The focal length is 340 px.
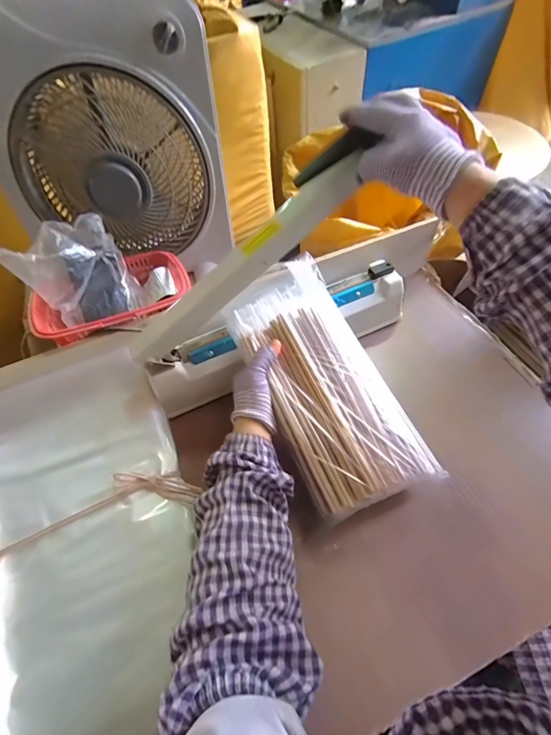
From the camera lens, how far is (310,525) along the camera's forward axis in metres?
0.418

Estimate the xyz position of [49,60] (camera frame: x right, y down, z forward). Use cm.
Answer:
(-28.2, -38.2, 42.4)

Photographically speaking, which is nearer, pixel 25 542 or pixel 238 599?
pixel 238 599

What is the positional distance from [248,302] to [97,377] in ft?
0.779

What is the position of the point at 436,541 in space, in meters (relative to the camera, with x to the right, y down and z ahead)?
(0.199, 0.215, 0.419)

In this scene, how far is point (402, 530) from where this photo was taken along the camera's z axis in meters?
0.425

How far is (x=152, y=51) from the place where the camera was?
424 millimetres

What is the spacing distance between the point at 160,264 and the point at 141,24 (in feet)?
0.963

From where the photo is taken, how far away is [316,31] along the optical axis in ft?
3.050

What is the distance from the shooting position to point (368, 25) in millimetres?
930

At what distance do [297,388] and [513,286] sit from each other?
0.767 ft

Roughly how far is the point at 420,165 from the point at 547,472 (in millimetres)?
558

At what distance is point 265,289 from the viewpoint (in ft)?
1.508

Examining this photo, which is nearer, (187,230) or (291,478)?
(291,478)

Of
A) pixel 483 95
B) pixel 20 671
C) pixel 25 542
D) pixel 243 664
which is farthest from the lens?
pixel 483 95

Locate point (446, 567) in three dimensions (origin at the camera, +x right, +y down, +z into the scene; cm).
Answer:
(20.5, 23.9, 40.7)

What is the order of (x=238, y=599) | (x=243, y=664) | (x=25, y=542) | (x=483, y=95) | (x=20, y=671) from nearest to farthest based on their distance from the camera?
(x=243, y=664) → (x=238, y=599) → (x=20, y=671) → (x=25, y=542) → (x=483, y=95)

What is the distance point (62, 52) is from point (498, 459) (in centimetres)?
88.6

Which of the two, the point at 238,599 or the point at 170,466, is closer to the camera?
the point at 238,599

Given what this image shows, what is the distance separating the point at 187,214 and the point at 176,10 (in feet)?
0.781

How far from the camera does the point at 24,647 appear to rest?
0.325 metres

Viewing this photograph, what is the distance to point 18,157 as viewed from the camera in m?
0.476

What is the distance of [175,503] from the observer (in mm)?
399
